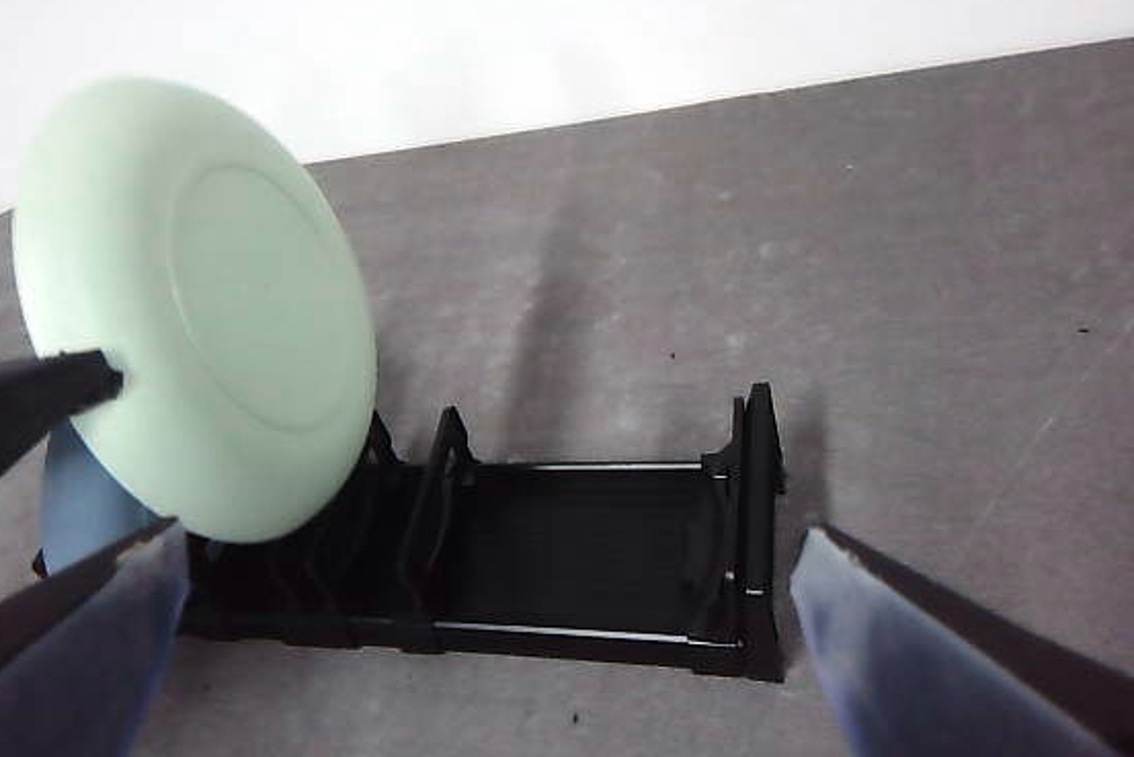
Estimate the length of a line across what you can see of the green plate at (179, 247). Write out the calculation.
Actual size ~ 19.6 cm
Opposite edges: (86, 88), (306, 517)
Size in pixels = sqrt((306 - 86)**2 + (517 - 88)**2) = 482 px
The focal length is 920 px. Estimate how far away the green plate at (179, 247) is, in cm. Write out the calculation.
Depth = focal length * actual size / size in pixels = 920 * 19.6 / 482 = 37.4 cm
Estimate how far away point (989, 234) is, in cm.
58.1
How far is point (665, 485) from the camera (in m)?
0.515
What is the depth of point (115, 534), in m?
0.433
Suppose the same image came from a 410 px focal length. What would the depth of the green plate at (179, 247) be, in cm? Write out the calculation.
Depth = focal length * actual size / size in pixels = 410 * 19.6 / 482 = 16.7 cm
